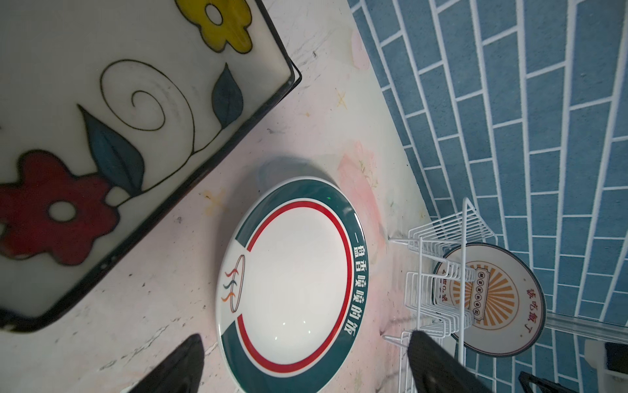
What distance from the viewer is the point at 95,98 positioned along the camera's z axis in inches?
4.13

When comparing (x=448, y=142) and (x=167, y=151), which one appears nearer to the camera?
(x=167, y=151)

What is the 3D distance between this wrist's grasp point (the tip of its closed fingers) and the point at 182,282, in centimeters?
11.0

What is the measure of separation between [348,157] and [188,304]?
24.5 cm

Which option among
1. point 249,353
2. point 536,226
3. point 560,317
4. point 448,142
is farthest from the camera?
point 560,317

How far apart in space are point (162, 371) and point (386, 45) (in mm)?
450

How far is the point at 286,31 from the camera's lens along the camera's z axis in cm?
23.4

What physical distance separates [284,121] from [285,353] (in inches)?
8.63

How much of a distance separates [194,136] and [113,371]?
5.54 inches

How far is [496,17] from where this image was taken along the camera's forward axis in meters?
0.279

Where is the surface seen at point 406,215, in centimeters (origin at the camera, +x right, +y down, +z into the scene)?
(20.1, 0.3, 43.8)

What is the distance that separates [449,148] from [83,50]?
504mm

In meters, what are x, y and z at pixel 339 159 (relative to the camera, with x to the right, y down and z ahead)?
(0.044, -0.068, 0.291)

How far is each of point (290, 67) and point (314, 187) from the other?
0.100 m

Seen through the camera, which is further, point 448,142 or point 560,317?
point 560,317

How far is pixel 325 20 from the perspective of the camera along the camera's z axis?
10.97 inches

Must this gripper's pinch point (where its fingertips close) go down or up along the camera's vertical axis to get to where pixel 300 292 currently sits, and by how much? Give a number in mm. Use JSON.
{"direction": "down", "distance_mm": 28}

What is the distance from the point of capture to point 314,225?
24.6 centimetres

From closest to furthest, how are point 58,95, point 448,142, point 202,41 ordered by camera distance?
1. point 58,95
2. point 202,41
3. point 448,142

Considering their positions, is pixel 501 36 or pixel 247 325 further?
pixel 501 36

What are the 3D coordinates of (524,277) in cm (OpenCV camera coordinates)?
(38.4, 10.2, 38.5)

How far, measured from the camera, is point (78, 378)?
122mm

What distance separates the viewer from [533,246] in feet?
1.628

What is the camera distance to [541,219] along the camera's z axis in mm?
442

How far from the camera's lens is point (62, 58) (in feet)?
0.323

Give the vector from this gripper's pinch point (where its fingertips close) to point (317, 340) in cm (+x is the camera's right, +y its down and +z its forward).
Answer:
(1.5, 8.1, 15.3)

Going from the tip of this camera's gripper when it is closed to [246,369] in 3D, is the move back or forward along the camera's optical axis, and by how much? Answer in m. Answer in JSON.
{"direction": "forward", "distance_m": 0.076}
